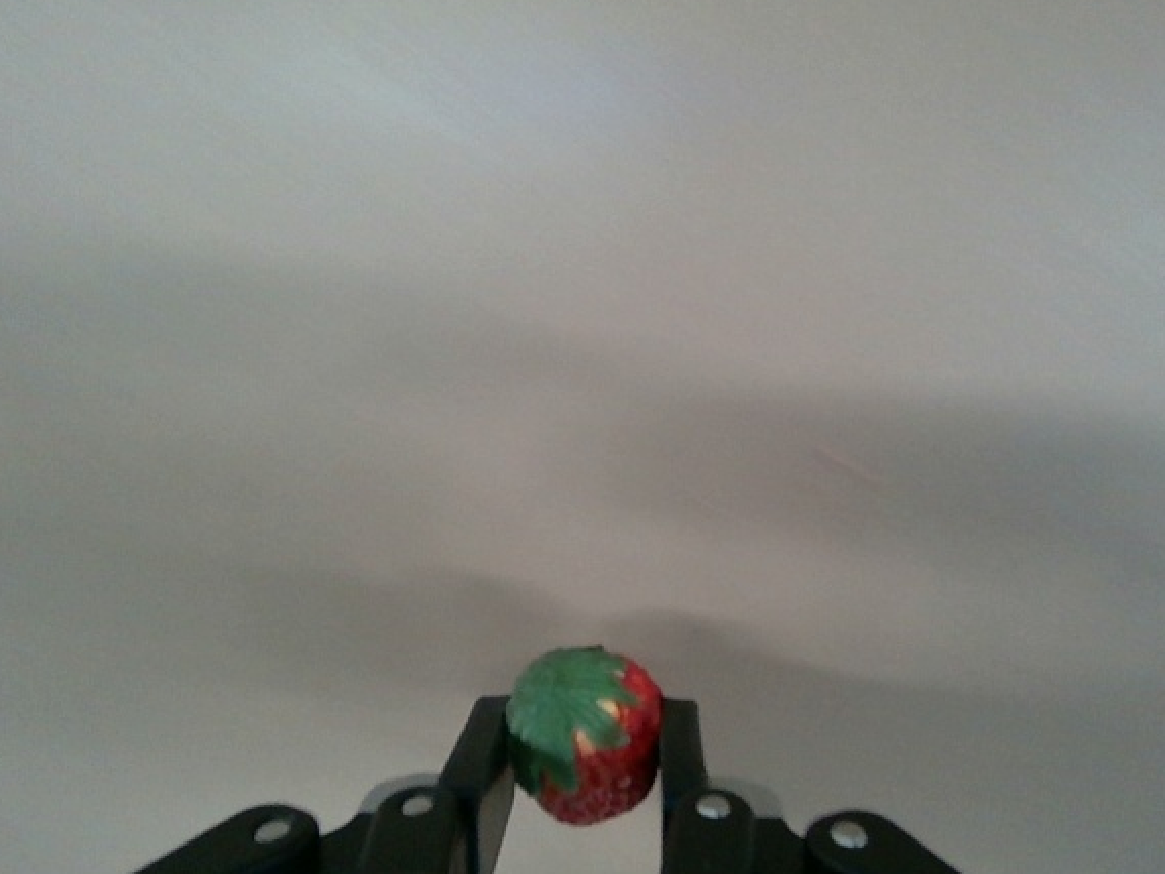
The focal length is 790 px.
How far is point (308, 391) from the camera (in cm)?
19.6
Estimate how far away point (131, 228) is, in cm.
19.0
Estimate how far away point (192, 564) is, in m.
0.211
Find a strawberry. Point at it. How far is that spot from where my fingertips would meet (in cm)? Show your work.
Where the fingertips would meet: at (589, 746), depth ≈ 16.4 cm
Strawberry: at (584, 710), depth ≈ 13.9 cm
Forward = object depth − fingertip depth = 13.9 − 16.4 = -2.5 cm
Right of the fingertips ≈ 0.1 cm
Down from the fingertips ≈ -1.5 cm
Distance = √(forward² + right² + down²) = √((-2.5)² + 0.1² + (-1.5)²) = 2.9 cm
